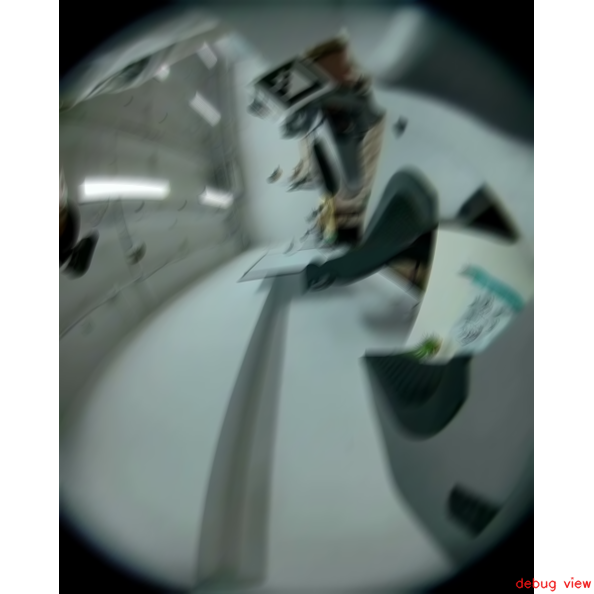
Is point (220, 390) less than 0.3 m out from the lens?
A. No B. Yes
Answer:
A
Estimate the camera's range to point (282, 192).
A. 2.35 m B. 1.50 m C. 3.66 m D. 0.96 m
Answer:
C
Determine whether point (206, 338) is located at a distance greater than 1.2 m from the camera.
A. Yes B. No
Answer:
B
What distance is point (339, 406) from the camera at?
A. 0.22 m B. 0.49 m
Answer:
B
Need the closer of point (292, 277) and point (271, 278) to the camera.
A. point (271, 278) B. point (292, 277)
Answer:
A
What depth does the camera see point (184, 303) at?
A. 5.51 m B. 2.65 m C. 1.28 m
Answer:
C
